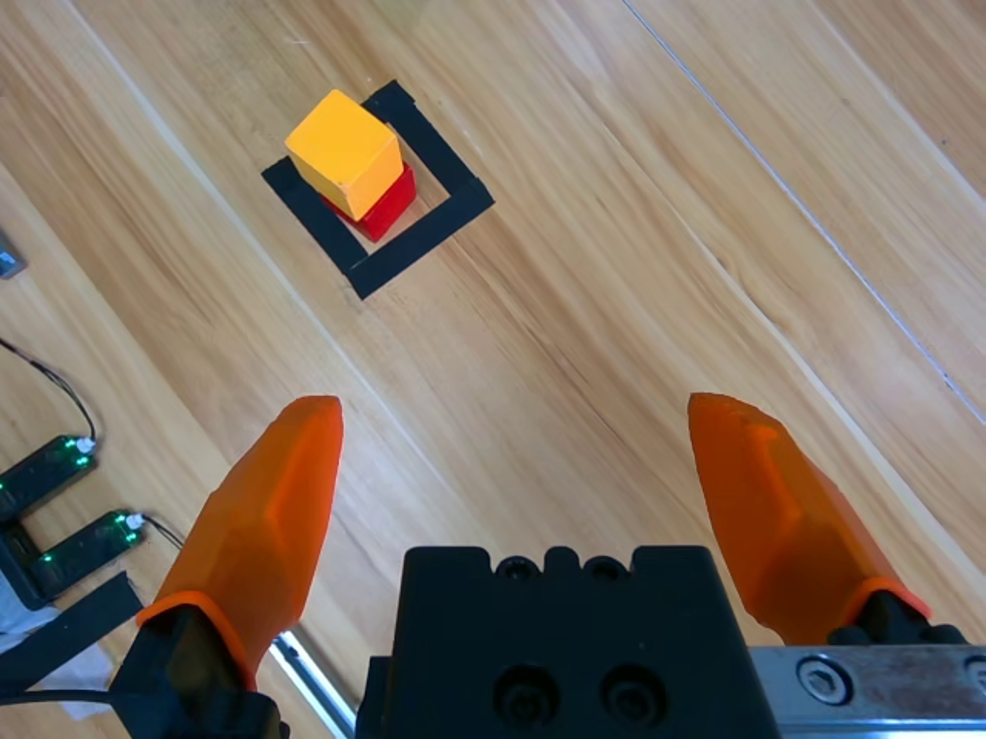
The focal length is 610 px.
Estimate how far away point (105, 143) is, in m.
0.365
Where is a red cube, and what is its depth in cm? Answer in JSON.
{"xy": [381, 216], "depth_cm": 34.3}
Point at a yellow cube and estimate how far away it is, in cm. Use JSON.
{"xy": [344, 153], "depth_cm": 28.9}
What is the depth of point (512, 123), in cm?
38.0
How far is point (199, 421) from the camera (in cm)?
35.1
